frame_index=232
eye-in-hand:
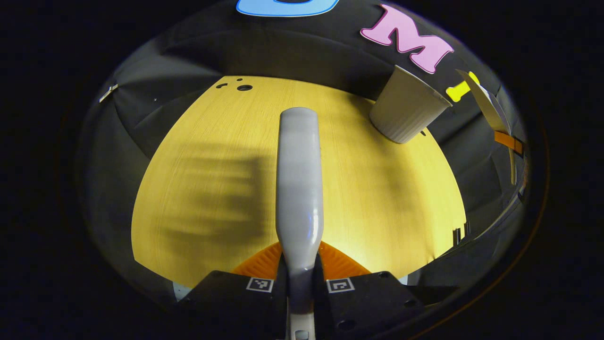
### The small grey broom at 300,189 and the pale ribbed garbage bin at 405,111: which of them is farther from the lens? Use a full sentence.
Of the small grey broom at 300,189 and the pale ribbed garbage bin at 405,111, the one sitting further away is the pale ribbed garbage bin.

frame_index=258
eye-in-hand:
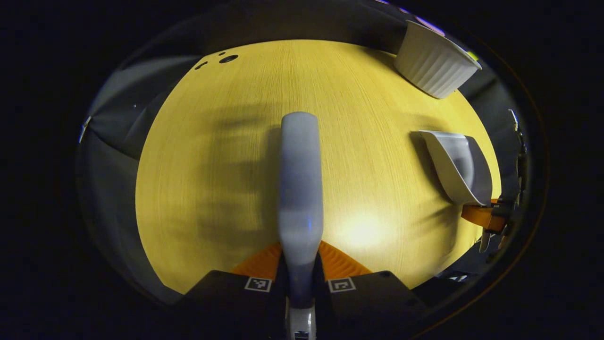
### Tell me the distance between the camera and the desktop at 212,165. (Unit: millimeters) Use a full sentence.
From the viewpoint of this photo, the desktop at 212,165 is 162 mm away.

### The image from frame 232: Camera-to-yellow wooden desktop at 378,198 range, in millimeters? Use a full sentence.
The picture puts the yellow wooden desktop at 378,198 at a depth of 272 mm.

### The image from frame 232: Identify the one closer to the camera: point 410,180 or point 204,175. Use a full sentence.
Of point 410,180 and point 204,175, nearest the camera position is point 204,175.

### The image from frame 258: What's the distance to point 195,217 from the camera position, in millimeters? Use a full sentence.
The depth of point 195,217 is 150 mm.

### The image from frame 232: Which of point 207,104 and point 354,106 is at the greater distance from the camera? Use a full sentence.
Ranking point 207,104 and point 354,106 by depth, the farther comes out as point 354,106.

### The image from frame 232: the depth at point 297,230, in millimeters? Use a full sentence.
The camera is separated from point 297,230 by 86 mm.

